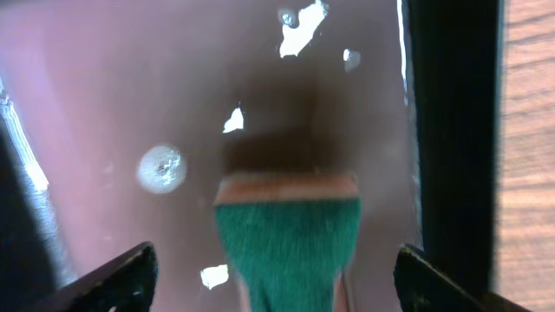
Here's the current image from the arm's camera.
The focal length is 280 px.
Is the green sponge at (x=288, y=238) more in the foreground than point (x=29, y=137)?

yes

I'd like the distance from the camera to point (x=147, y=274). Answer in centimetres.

approximately 8.8cm

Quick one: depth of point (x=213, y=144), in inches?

approximately 4.8in

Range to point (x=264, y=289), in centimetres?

approximately 11.0cm

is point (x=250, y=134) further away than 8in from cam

no

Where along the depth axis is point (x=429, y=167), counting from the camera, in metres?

approximately 0.115m

